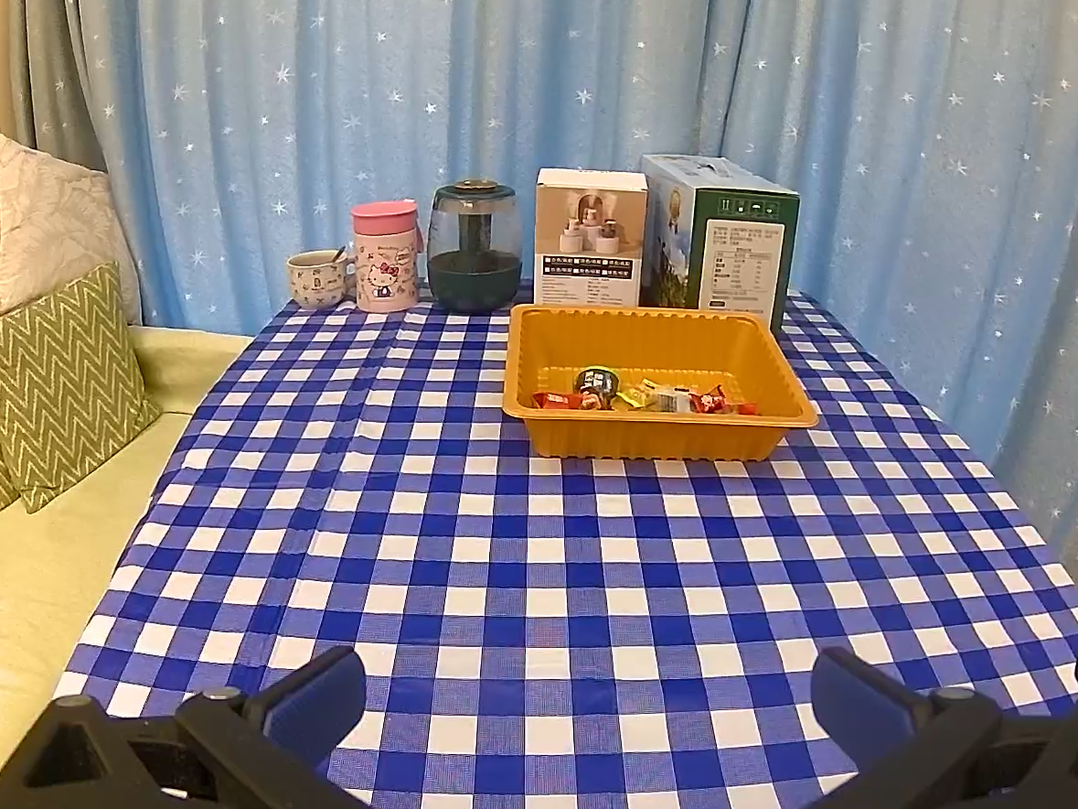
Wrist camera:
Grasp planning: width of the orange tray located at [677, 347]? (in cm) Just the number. 27.4
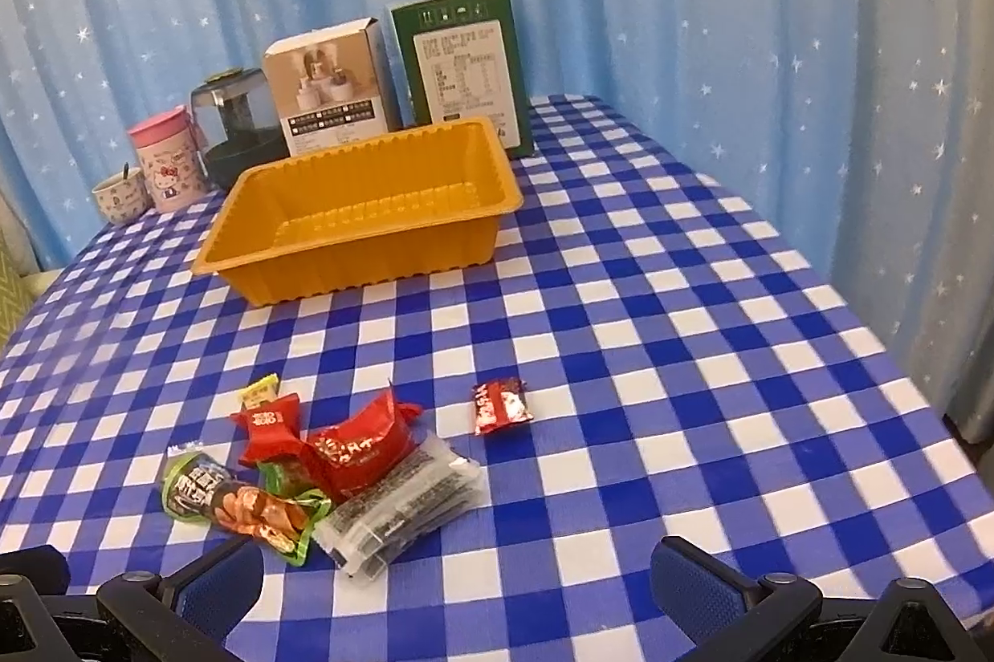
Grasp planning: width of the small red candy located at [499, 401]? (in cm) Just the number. 2.9
